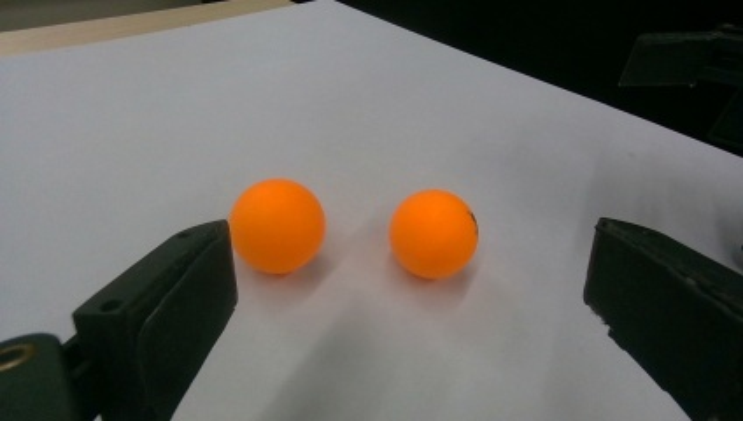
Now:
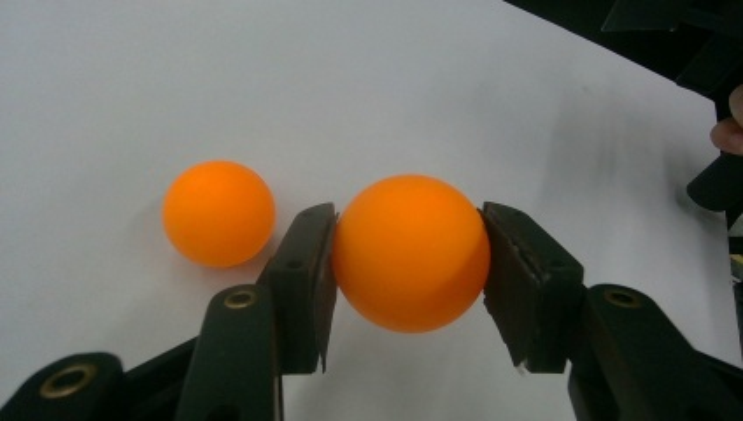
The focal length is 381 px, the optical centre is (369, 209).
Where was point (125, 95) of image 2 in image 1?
[206, 142]
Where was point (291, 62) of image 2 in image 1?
[344, 122]
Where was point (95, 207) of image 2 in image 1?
[171, 224]
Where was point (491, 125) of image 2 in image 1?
[528, 179]
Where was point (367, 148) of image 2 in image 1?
[408, 192]
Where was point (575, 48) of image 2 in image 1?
[611, 118]
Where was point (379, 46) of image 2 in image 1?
[422, 112]
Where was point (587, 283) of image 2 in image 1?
hidden
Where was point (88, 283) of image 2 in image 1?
hidden
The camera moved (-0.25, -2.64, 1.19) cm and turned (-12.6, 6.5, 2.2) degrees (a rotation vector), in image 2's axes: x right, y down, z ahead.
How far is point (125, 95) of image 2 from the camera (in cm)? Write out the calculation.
Same point in image 1: (206, 142)
Lens distortion: small
With the camera's turn undone = (206, 142) rotated by (12.6, -6.5, -2.2) degrees = (134, 52)
Disparity in y = 52 − 95 = -43 px
Pixels from centre = 52 − 209 = -157 px
Depth = (focal length × move down − pixels from centre × move ahead) / disparity = (381 × (-2.64) − (-157) × 1.19) / (-43) = (-1005.84 − (-186.83)) / (-43) = -819.01 / (-43) = 19.0 cm
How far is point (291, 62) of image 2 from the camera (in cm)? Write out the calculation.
Same point in image 1: (344, 122)
Lens distortion: small
With the camera's turn undone = (344, 122) rotated by (12.6, -6.5, -2.2) degrees = (291, 27)
Disparity in y = 27 − 62 = -35 px
Pixels from centre = 27 − 209 = -182 px
Depth = (focal length × move down − pixels from centre × move ahead) / disparity = (381 × (-2.64) − (-182) × 1.19) / (-35) = (-1005.84 − (-216.58)) / (-35) = -789.26 / (-35) = 22.6 cm
